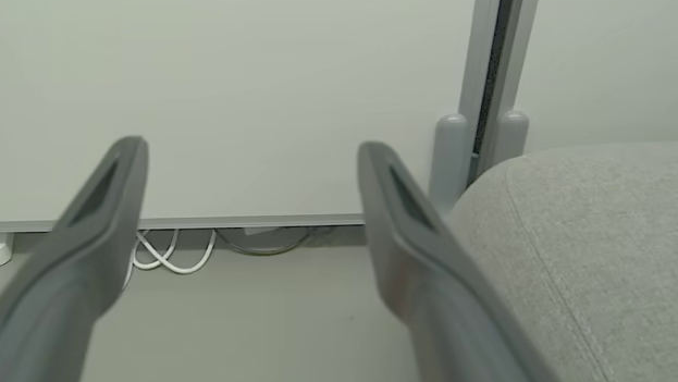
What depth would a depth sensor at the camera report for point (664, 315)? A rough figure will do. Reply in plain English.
Estimated at 30 centimetres.
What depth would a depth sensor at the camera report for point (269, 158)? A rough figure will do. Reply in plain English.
Estimated at 72 centimetres.
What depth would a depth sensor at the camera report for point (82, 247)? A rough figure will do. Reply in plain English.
Estimated at 7 centimetres.
